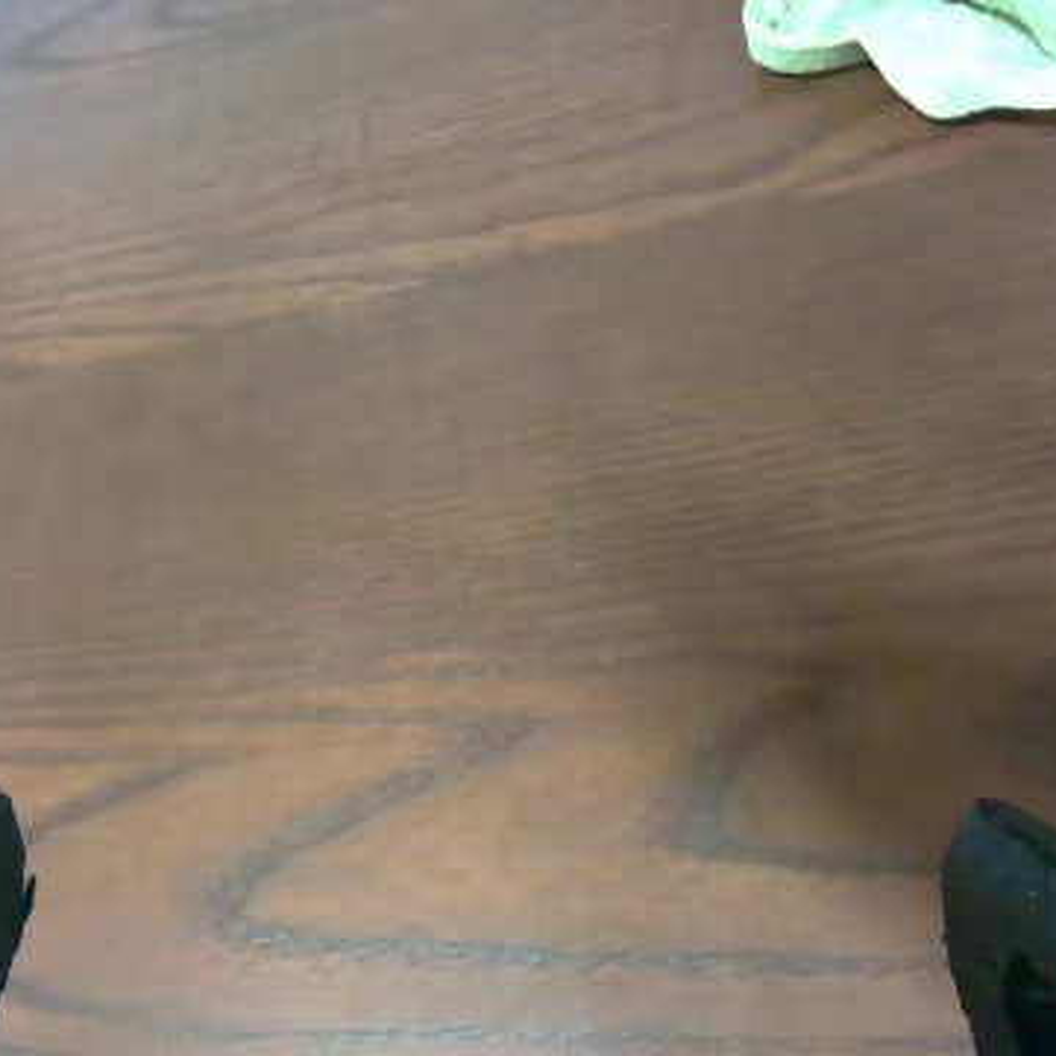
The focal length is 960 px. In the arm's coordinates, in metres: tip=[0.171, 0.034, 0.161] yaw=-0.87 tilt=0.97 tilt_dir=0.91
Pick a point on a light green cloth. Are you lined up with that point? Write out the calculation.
Light green cloth: pixel (972, 57)
Where the gripper would land if lowered straight down: (667, 985)
Offset right in the picture ≈ 0.132 m
Offset up in the picture ≈ 0.282 m
Picture right, in the arm's axes = (cos(yaw), sin(yaw)) = (cos(-0.87), sin(-0.87)) = (0.645, -0.764)
Picture up, in the arm's axes = (-sin(yaw), cos(yaw)) = (0.764, 0.645)
Move = offset right × picture right + offset up × picture up = 0.132 × (0.645, -0.764) + 0.282 × (0.764, 0.645) = (0.301, 0.081) m
Goal = tip + move = (0.171, 0.034) + (0.301, 0.081) = (0.472, 0.115) m
Distance to move = √(0.301² + 0.081²) = 0.312 m
Lined up (within 0.02 m)? 0.312 ≥ 0.02, so no
